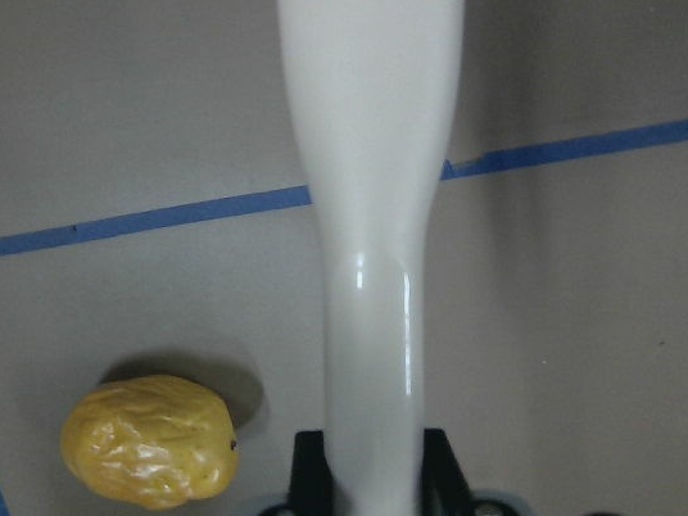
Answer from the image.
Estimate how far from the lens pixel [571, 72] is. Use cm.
26cm
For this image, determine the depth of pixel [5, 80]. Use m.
0.27m
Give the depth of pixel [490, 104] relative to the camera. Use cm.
27cm
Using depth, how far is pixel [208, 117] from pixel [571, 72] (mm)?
166mm
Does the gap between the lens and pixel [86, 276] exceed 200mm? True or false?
true
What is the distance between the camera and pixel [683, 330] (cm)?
30cm
